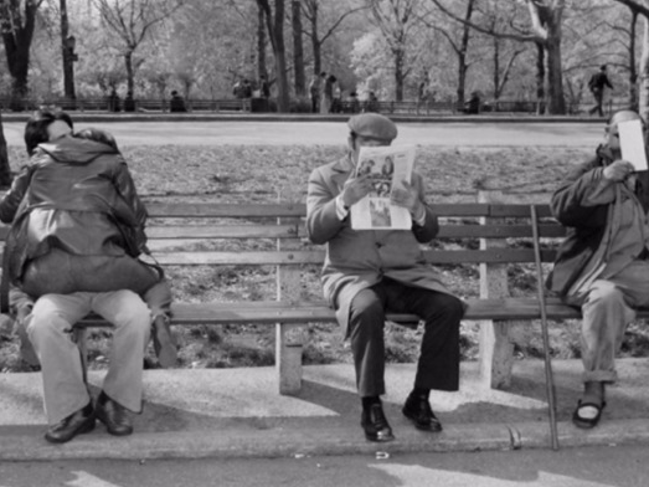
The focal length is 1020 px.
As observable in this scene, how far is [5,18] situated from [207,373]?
38.6 feet

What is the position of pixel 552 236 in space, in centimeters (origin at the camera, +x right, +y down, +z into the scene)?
(110, -3, 494)

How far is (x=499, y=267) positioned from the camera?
4.84 meters

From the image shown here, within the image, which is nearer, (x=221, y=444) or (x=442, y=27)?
(x=221, y=444)

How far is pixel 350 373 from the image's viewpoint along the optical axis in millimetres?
4929

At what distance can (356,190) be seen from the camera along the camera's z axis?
4108 mm

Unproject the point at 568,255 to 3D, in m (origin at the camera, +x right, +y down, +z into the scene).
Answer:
(1.10, 0.05, 4.61)

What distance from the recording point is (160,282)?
172 inches

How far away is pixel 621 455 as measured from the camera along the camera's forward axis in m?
3.98

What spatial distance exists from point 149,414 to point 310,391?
2.46 ft

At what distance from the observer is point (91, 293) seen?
164 inches

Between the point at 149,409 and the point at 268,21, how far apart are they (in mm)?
24087

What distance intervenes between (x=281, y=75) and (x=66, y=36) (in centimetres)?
615

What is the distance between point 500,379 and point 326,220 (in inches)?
46.7

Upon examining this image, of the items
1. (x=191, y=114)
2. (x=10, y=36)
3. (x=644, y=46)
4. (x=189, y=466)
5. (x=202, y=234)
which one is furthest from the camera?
(x=10, y=36)

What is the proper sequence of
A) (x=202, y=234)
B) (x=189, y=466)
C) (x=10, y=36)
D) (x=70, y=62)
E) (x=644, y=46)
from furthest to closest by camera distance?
1. (x=70, y=62)
2. (x=10, y=36)
3. (x=644, y=46)
4. (x=202, y=234)
5. (x=189, y=466)

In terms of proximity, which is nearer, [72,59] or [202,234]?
[202,234]

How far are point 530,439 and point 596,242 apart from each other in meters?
0.99

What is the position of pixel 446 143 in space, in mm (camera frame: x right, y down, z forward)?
(1783, -1465, 14985)

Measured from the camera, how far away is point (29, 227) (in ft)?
13.6

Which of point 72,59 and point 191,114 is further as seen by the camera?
point 72,59

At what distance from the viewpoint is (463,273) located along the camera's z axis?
7.01 metres

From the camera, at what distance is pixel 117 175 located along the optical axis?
4280mm
